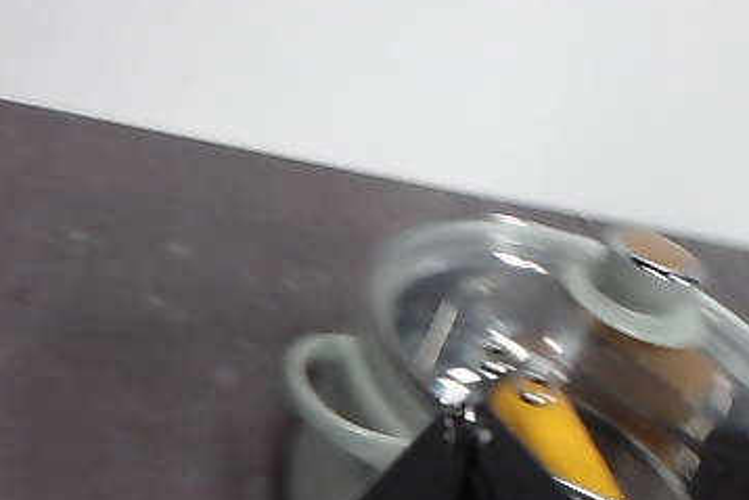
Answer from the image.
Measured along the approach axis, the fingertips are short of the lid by 30 cm.
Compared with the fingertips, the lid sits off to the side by 9 cm to the right.
